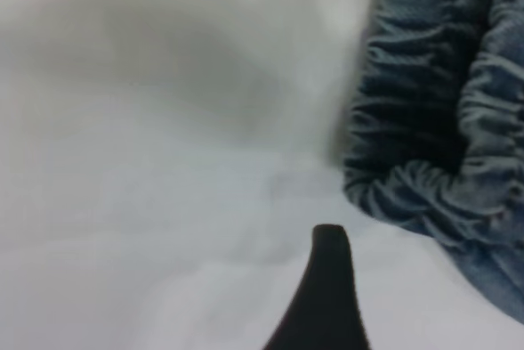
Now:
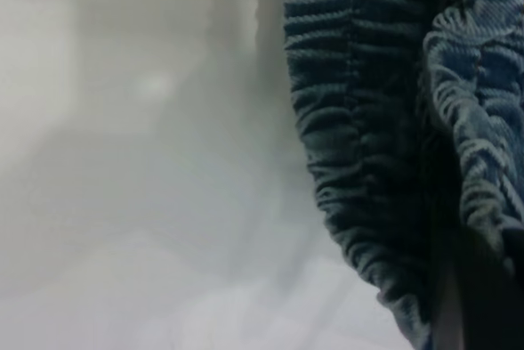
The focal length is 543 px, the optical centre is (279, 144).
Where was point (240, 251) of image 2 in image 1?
[298, 123]
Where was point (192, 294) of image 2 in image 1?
[232, 165]
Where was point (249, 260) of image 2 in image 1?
[306, 136]
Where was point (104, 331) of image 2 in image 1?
[120, 190]
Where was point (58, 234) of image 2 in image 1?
[79, 54]
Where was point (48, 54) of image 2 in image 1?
out of view
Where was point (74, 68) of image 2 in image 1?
out of view
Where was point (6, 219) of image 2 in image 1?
[14, 18]
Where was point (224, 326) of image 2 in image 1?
[262, 210]
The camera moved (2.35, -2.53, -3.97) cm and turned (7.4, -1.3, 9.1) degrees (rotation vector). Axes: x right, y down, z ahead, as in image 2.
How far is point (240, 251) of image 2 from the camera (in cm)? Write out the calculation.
Match in image 1: (298, 123)
Lens distortion: small
With the camera's turn undone = (298, 123) rotated by (-7.4, 1.3, -9.1) degrees = (312, 189)
Shift in x = 312 - 240 = 72 px
Pixels from centre = 312 - 279 = 33 px
Depth = (focal length * move right - pixels from centre * move ahead) / shift = (543 * 2.35 - 33 * (-3.97)) / 72 = (1276.05 - (-131.01)) / 72 = 1407.06 / 72 = 19.5 cm
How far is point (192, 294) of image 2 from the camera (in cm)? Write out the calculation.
Match in image 1: (232, 165)
Lens distortion: small
With the camera's turn undone = (232, 165) rotated by (-7.4, 1.3, -9.1) degrees = (253, 242)
Shift in x = 253 - 192 = 61 px
Pixels from centre = 253 - 279 = -26 px
Depth = (focal length * move right - pixels from centre * move ahead) / shift = (543 * 2.35 - (-26) * (-3.97)) / 61 = (1276.05 - 103.22) / 61 = 1172.83 / 61 = 19.2 cm
